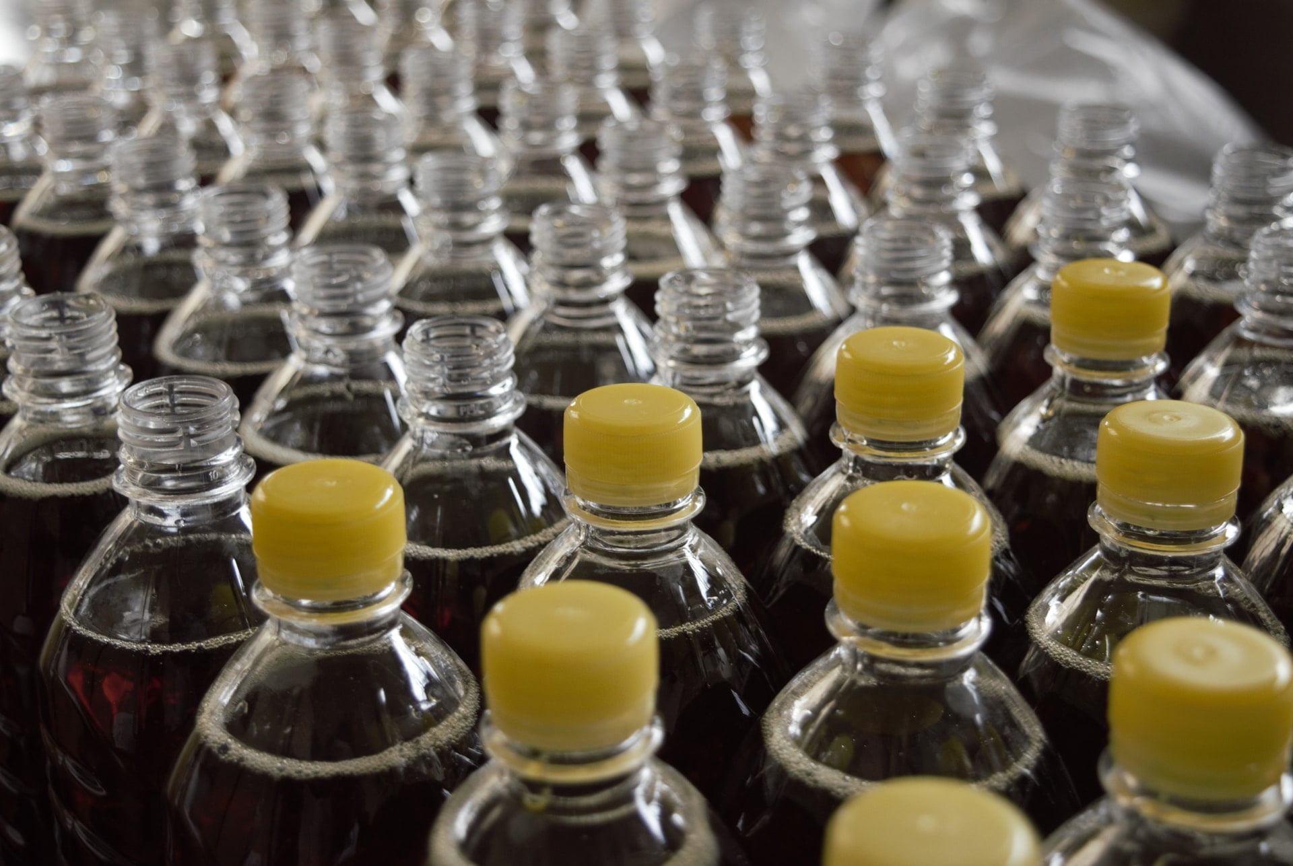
Let's figure out how wide the ribbed yellow cap at (570, 666) is.
(A) 1.5 centimeters
(B) 3.0 centimeters
(C) 5.8 centimeters
(D) 11.4 centimeters
(B)

Which sits in front relative to the camera, the clear plastic bottle at (665, 566) or the ribbed yellow cap at (570, 666)?
(A) the ribbed yellow cap
(B) the clear plastic bottle
(A)

Report the point-to-point distance between the ribbed yellow cap at (570, 666) and the clear plastic bottle at (665, 566).
(A) 2.7 centimeters
(B) 9.8 centimeters
(C) 18.6 centimeters
(D) 5.2 centimeters
(B)

